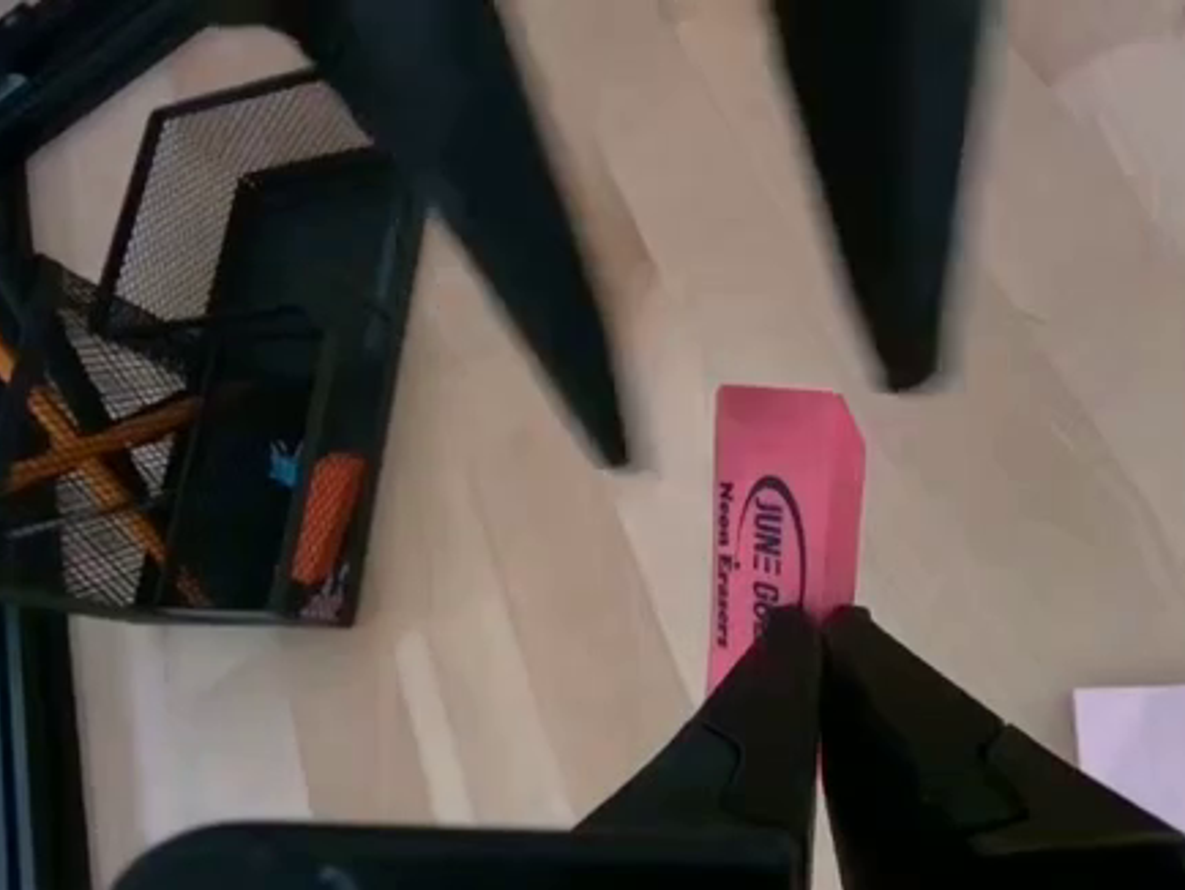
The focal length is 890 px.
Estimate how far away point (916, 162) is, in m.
0.10
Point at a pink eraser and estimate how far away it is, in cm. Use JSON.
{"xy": [782, 506], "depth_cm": 11.0}
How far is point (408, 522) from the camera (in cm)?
32.0
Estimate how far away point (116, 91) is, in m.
0.46
